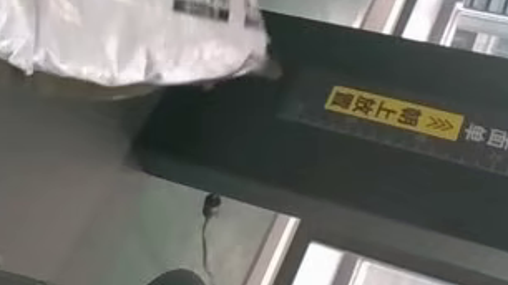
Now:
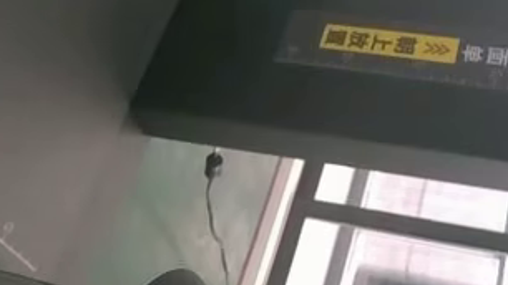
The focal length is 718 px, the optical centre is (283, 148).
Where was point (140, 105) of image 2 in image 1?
[142, 145]
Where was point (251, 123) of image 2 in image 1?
[249, 178]
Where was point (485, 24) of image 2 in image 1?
[492, 104]
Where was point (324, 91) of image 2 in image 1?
[324, 154]
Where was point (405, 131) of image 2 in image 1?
[400, 205]
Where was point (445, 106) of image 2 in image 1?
[442, 184]
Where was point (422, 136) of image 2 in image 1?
[416, 212]
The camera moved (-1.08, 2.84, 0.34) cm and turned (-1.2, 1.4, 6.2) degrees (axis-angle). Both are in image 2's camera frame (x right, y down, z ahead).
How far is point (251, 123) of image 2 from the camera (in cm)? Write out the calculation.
Same point in image 1: (249, 178)
Lens distortion: small
Without the rotation = (249, 178) rotated by (1.2, -1.4, -6.2) degrees = (234, 167)
Shift in y = 167 - 123 = 44 px
Pixels from centre = 167 - 148 = 19 px
Depth = (focal length × move down - pixels from centre × move ahead) / shift = (718 × 2.84 - 19 × 0.34) / 44 = (2039.12 - 6.46) / 44 = 2032.66 / 44 = 46.2 cm
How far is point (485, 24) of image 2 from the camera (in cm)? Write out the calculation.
Same point in image 1: (492, 104)
Lens distortion: small
Without the rotation = (492, 104) rotated by (1.2, -1.4, -6.2) degrees = (467, 68)
Shift in y = 68 - 24 = 44 px
Pixels from centre = 68 - 148 = -80 px
Depth = (focal length × move down - pixels from centre × move ahead) / shift = (718 × 2.84 - (-80) × 0.34) / 44 = (2039.12 - (-27.2)) / 44 = 2066.32 / 44 = 47.0 cm
